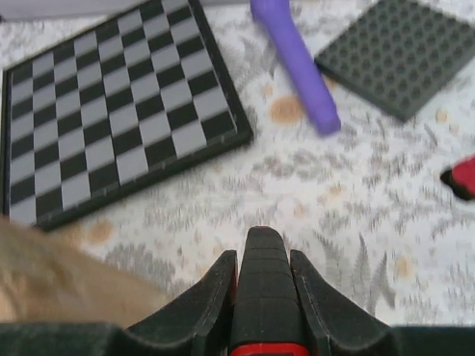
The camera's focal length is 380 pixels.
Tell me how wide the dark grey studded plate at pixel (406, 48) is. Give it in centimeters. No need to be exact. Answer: 13 centimeters
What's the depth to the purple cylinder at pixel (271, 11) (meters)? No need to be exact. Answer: About 0.45 meters.
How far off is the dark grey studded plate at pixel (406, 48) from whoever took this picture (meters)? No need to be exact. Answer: Somewhere near 0.40 meters.
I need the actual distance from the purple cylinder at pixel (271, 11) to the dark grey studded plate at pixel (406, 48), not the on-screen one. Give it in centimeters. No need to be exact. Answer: I'd say 16 centimeters.
